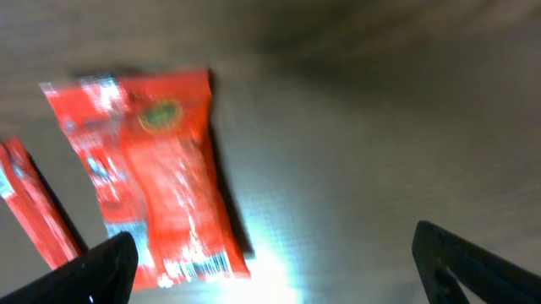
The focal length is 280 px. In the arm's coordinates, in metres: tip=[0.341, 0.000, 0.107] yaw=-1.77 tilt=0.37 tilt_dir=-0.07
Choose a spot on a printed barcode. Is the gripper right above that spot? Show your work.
Printed barcode: pixel (215, 266)
Spot straight below the gripper: (276, 185)
Gap right in the image ≈ -0.042 m
Gap up in the image ≈ -0.054 m
Image right, in the arm's axes = (cos(yaw), sin(yaw)) = (cos(-1.77), sin(-1.77)) = (-0.198, -0.980)
Image up, in the arm's axes = (-sin(yaw), cos(yaw)) = (0.980, -0.198)
Move = gap right × image right + gap up × image up = -0.042 × (-0.198, -0.980) + (-0.054) × (0.980, -0.198) = (-0.045, 0.052) m
Goal = tip + move = (0.341, 0.000) + (-0.045, 0.052) = (0.296, 0.052) m
Length of the move = √((-0.045)² + 0.052²) = 0.069 m
Lined up (within 0.02 m)? 0.069 ≥ 0.02, so no
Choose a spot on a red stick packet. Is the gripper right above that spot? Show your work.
Red stick packet: pixel (133, 119)
Spot straight below the gripper: (276, 185)
Gap right in the image ≈ -0.098 m
Gap up in the image ≈ 0.049 m
Image right, in the arm's axes = (cos(yaw), sin(yaw)) = (cos(-1.77), sin(-1.77)) = (-0.198, -0.980)
Image up, in the arm's axes = (-sin(yaw), cos(yaw)) = (0.980, -0.198)
Move = gap right × image right + gap up × image up = -0.098 × (-0.198, -0.980) + 0.049 × (0.980, -0.198) = (0.067, 0.086) m
Goal = tip + move = (0.341, 0.000) + (0.067, 0.086) = (0.408, 0.086) m
Length of the move = √(0.067² + 0.086²) = 0.109 m
Lined up (within 0.02 m)? 0.109 ≥ 0.02, so no
